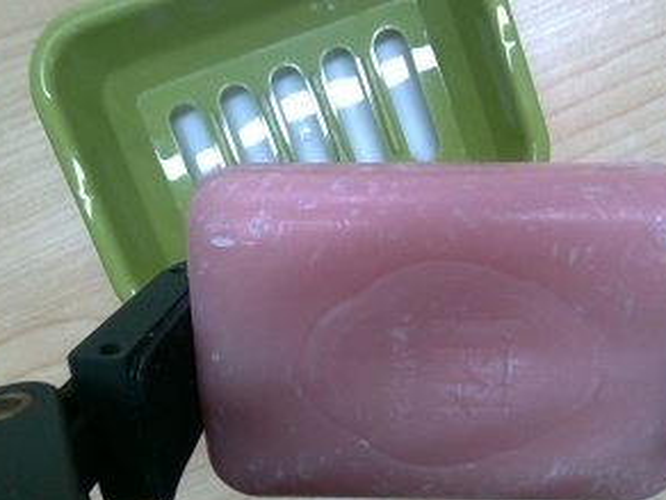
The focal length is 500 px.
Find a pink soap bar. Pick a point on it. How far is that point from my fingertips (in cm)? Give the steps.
Where the fingertips would meet: pixel (425, 283), depth ≈ 11.2 cm
Pink soap bar: pixel (452, 313), depth ≈ 6.6 cm
Forward = object depth - fingertip depth = 6.6 - 11.2 = -4.6 cm
Right of the fingertips ≈ 0.0 cm
Down from the fingertips ≈ 0.3 cm
Total distance = sqrt(forward^2 + right^2 + down^2) = sqrt((-4.6)^2 + 0.0^2 + 0.3^2) = 4.6 cm
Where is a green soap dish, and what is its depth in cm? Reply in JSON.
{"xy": [188, 87], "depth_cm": 15.4}
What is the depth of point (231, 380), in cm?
7.2
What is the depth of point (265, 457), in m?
0.075
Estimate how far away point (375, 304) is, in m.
0.066
